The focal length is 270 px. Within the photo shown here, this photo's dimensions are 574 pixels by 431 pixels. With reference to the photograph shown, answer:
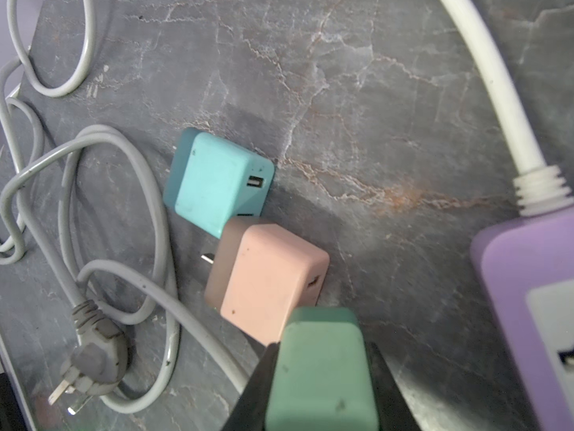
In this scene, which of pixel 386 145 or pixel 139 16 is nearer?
pixel 386 145

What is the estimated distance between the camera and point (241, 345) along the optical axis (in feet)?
0.501

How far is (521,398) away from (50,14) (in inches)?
18.16

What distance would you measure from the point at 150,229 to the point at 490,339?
0.201 metres

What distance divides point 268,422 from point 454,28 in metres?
0.136

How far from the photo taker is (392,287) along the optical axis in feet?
0.356

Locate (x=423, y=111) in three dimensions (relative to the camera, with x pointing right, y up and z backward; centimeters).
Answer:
(5.6, 4.0, -10.2)

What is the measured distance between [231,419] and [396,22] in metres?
0.143

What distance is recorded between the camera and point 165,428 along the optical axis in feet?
0.610

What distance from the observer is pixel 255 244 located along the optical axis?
0.114 metres

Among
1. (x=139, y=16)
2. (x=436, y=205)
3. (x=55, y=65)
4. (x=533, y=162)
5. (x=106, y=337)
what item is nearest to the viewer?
(x=533, y=162)

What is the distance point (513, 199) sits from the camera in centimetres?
8.5

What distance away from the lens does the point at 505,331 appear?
0.209ft

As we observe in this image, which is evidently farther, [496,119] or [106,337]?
[106,337]

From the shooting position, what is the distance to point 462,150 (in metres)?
0.094

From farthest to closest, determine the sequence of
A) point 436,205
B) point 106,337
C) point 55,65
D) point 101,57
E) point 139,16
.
point 55,65, point 101,57, point 139,16, point 106,337, point 436,205

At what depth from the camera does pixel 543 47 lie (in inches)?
3.18

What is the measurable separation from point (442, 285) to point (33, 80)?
407 mm

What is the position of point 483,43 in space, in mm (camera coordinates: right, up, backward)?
(68, 56, -83)

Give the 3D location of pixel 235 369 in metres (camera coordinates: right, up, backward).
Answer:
(-0.023, -0.069, -0.135)

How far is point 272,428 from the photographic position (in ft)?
0.205

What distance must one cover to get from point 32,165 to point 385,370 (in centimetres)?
28.2
